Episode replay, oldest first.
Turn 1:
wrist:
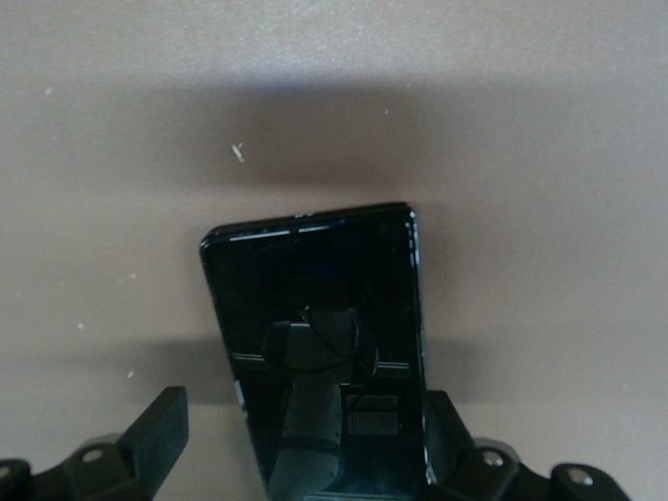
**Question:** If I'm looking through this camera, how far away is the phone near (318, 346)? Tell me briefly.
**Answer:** About 0.141m from the camera.

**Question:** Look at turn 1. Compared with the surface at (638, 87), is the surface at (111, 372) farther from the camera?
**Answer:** Yes.

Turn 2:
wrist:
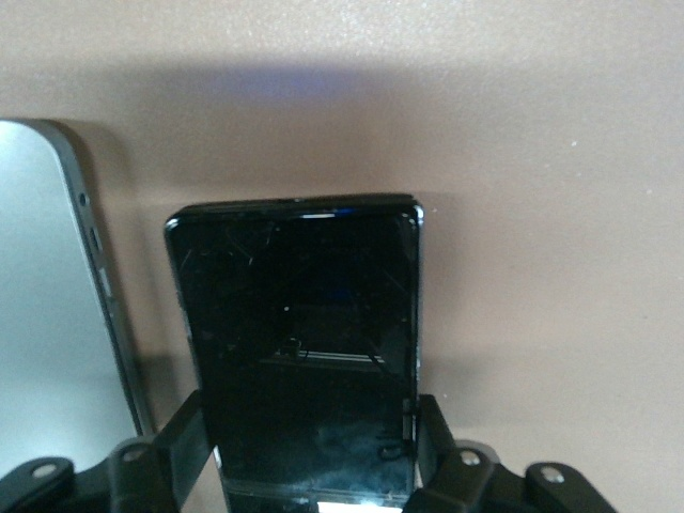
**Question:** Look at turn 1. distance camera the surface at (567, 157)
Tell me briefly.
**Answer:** 0.127m or so.

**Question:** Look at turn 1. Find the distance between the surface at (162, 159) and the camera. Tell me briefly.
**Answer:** Looks like 0.126m.

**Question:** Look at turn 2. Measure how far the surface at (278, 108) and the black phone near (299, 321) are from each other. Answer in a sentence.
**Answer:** It's about 0.059m.

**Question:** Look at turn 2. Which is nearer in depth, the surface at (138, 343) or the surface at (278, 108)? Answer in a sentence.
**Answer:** The surface at (278, 108) is nearer the lens.

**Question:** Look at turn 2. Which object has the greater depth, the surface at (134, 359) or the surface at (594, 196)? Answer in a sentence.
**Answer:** The farther one is the surface at (134, 359).

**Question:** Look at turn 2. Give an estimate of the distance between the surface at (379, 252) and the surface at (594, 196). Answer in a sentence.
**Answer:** That's roughly 0.065m.

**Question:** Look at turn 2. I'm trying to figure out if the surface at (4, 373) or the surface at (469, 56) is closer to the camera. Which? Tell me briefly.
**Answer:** The surface at (469, 56), by the look of it.

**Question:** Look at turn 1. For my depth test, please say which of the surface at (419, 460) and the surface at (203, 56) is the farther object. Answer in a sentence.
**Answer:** The surface at (419, 460) is farther.

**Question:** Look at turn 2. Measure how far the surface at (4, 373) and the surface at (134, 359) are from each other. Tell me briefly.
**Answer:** 0.037m

